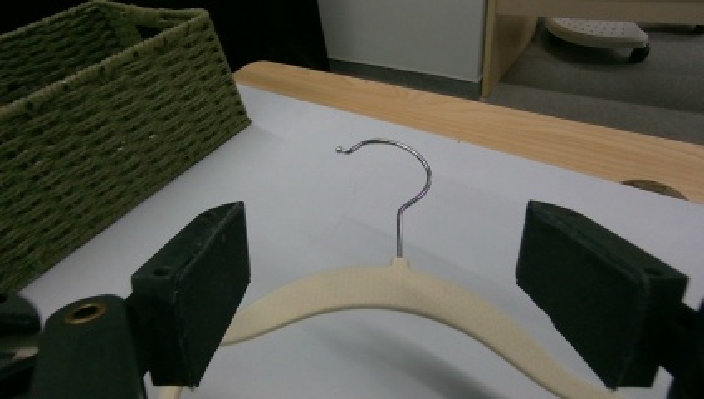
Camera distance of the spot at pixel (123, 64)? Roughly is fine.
0.29 meters

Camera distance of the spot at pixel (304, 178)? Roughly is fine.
0.33 meters

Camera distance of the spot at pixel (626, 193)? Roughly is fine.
0.25 meters

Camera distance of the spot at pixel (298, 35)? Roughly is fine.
1.43 meters

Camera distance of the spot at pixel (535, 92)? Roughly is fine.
1.42 meters

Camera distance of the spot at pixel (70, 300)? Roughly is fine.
0.27 meters

